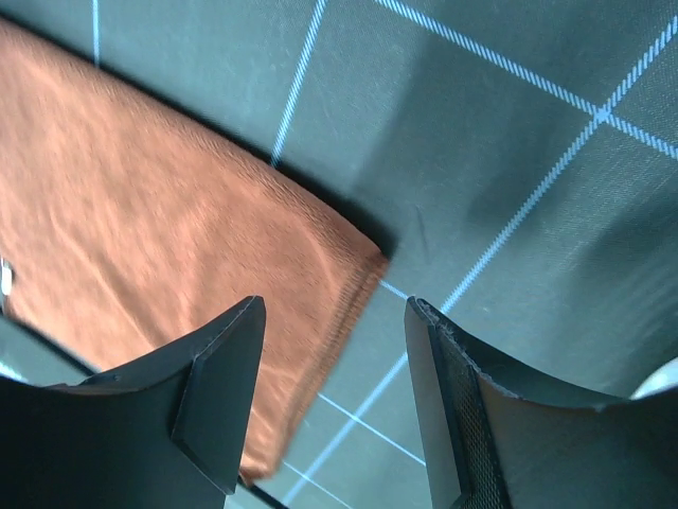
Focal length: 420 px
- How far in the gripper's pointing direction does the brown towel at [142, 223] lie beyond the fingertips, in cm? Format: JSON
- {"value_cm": 9.2}
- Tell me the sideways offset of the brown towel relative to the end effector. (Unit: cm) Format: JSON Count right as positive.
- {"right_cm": -11.7}
